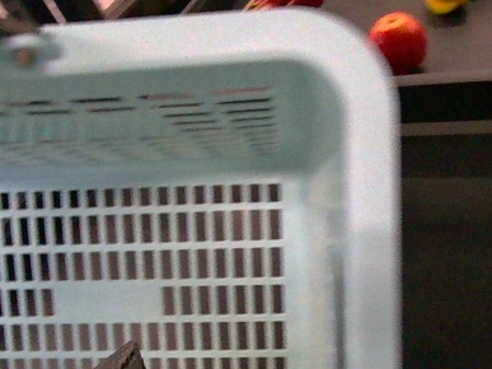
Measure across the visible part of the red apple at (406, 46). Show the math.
True size ~ 9.2 cm
Opposite edges: (384, 16), (420, 65)
Size in pixels = sqrt((420 - 384)**2 + (65 - 16)**2) = 61 px
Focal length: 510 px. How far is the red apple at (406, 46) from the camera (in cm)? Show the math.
Depth = focal length * true size / size in pixels = 510 * 9.2 / 61 = 76.9 cm
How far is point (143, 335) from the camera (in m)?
0.391
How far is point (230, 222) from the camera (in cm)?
38.0
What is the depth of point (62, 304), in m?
0.391
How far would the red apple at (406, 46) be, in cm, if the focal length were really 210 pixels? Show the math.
Depth = focal length * true size / size in pixels = 210 * 9.2 / 61 = 31.7 cm
